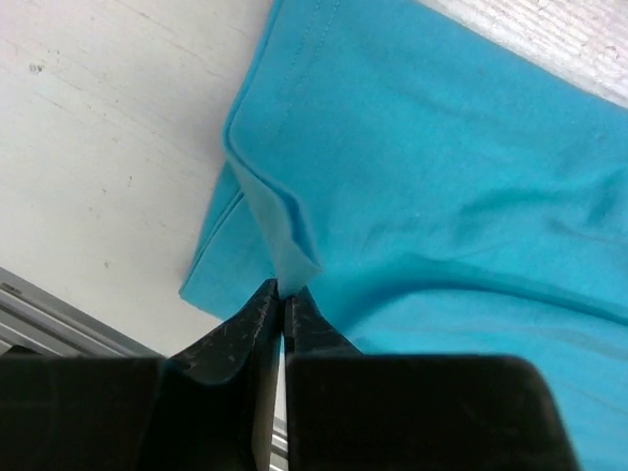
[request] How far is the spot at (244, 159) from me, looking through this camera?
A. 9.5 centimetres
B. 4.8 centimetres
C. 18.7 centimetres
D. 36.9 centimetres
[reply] C
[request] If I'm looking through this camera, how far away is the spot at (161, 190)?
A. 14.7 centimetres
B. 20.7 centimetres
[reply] B
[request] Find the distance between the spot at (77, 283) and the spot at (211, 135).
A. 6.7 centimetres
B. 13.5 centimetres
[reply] B
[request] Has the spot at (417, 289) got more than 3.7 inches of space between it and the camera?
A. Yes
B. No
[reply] A
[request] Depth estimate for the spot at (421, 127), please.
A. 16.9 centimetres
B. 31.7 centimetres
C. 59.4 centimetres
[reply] A
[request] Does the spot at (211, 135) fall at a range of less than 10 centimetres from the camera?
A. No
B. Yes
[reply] A
